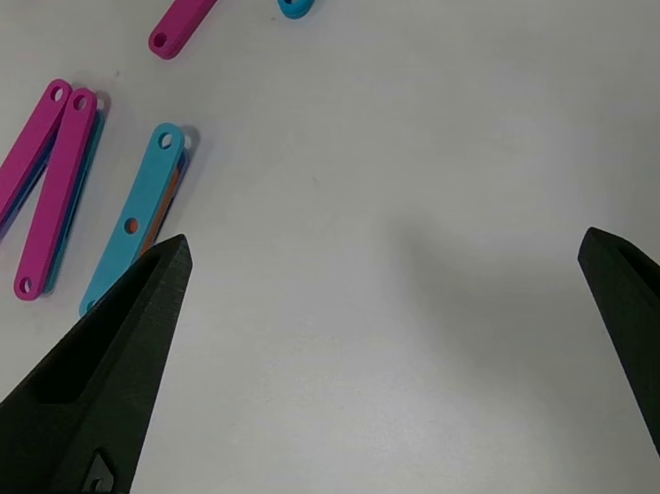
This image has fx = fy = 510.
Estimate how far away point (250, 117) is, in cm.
27.6
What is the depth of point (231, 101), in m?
0.28
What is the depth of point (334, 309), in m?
0.25
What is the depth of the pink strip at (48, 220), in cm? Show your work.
True size ≈ 12.9 cm
Edge pixels: (26, 299), (86, 88)
Size in pixels = √((86 - 26)² + (299 - 88)²) = 219 px
Depth = focal length · true size / size in pixels = 510 · 12.9 / 219 = 30.0 cm
